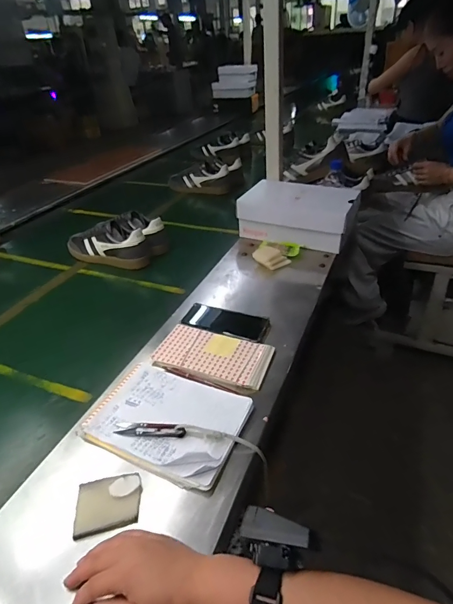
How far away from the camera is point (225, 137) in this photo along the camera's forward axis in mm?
1763

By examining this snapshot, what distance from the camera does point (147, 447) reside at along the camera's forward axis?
51.6cm

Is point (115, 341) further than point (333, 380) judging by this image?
No

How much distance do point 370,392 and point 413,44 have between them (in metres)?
1.868

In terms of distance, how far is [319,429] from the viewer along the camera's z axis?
1.233 m

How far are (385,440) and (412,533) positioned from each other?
25.9 centimetres

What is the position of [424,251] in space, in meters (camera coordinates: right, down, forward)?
(0.709, -0.182, 1.346)

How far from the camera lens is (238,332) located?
0.740 metres

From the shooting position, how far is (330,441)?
1.199 meters

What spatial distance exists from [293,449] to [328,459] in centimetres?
10.9

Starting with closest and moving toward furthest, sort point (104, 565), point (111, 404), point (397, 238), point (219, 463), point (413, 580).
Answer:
point (104, 565), point (219, 463), point (111, 404), point (413, 580), point (397, 238)

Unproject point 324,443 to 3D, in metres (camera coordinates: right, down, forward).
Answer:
(0.312, 0.451, 1.197)

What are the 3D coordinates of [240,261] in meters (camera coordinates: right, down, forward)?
(0.036, -0.101, 0.946)

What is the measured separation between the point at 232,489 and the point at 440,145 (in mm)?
1336

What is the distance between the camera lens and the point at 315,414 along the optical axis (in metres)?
1.257

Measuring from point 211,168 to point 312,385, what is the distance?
2.906ft

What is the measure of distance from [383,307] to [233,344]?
3.957 ft

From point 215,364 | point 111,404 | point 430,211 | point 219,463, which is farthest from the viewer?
point 430,211

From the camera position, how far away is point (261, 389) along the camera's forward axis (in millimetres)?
593

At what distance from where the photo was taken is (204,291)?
0.827 metres

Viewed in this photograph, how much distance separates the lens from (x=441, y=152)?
51.13 inches

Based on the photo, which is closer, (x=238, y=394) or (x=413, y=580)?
(x=238, y=394)
